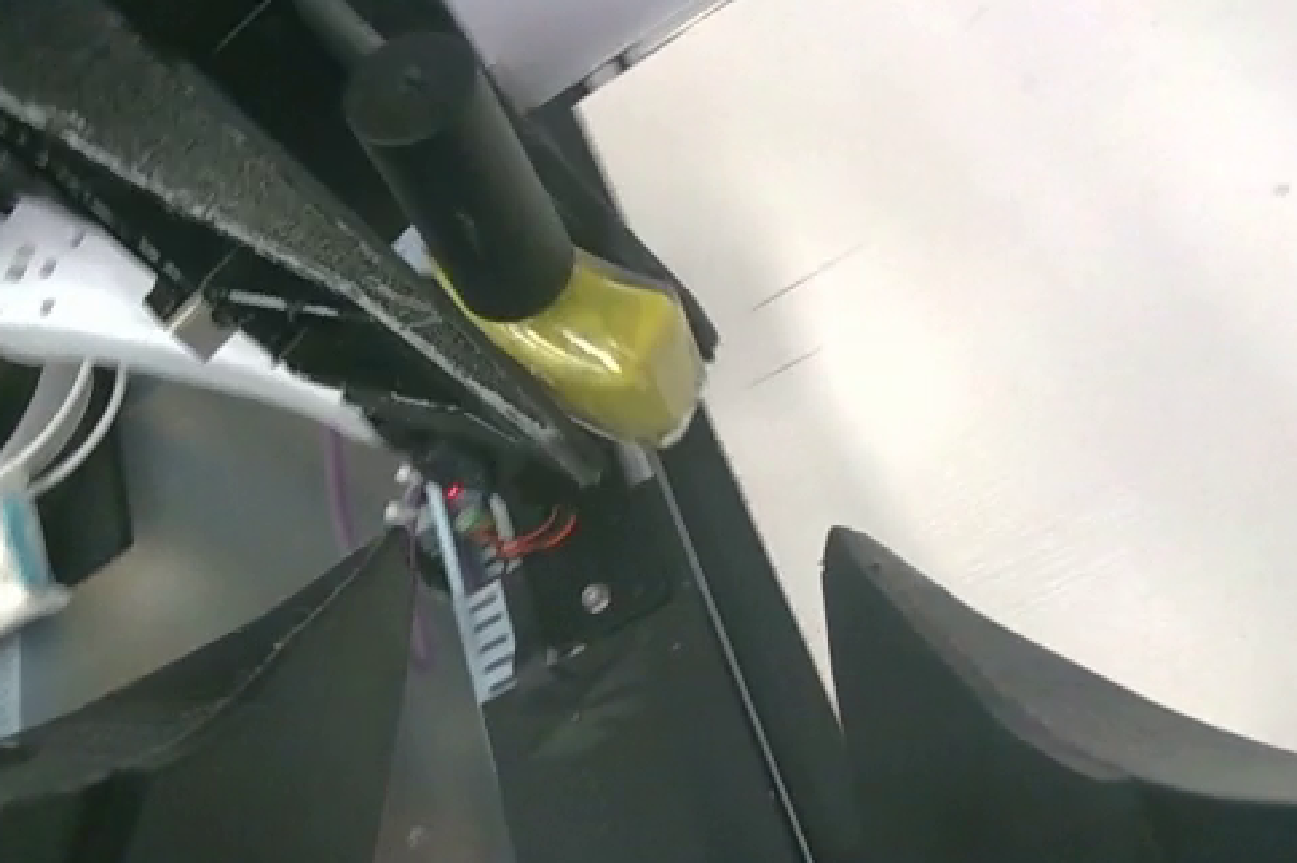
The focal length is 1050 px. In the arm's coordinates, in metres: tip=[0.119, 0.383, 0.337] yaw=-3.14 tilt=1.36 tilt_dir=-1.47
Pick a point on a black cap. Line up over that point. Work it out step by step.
Black cap: pixel (424, 111)
Where the gripper would land: (984, 801)
Error right in the image ≈ 0.011 m, ignoring height (the point only appears left of the landing spot because of the viewpoint)
Error up in the image ≈ 0.023 m
Image right, in the arm's axes = (cos(yaw), sin(yaw)) = (cos(-3.14), sin(-3.14)) = (-1.000, -0.002)
Image up, in the arm's axes = (-sin(yaw), cos(yaw)) = (0.002, -1.000)
Move = error right · image right + error up · image up = 0.011 · (-1.000, -0.002) + 0.023 · (0.002, -1.000) = (-0.011, -0.023) m
Goal = tip + move = (0.119, 0.383) + (-0.011, -0.023) = (0.108, 0.360) m
Length of the move = √((-0.011)² + (-0.023)²) = 0.025 m
Lined up to begin with (within 0.02 m)? 0.025 ≥ 0.02, so no
